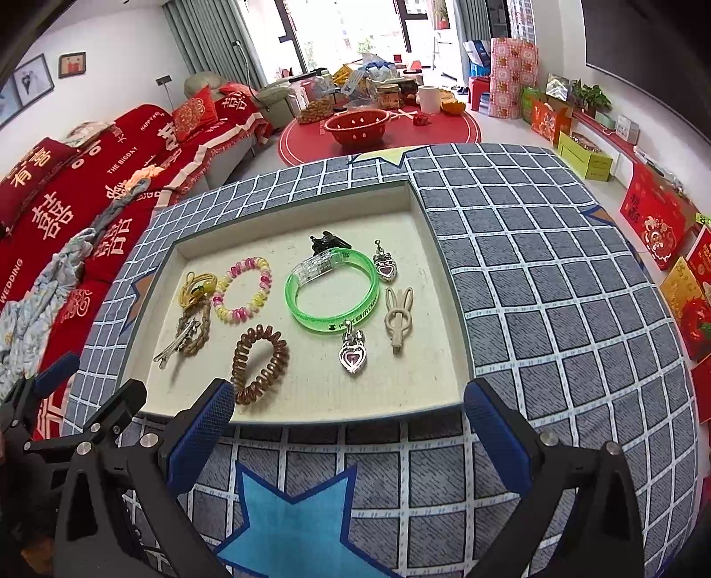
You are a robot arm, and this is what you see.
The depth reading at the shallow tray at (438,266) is 19.7 cm.
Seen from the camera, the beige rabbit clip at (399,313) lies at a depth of 19.6 cm.
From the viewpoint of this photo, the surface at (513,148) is 31.3 cm away.
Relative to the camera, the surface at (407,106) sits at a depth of 82.5 cm.
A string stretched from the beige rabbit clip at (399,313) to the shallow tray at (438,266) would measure 4.6 cm.
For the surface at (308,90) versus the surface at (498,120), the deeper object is the surface at (498,120).
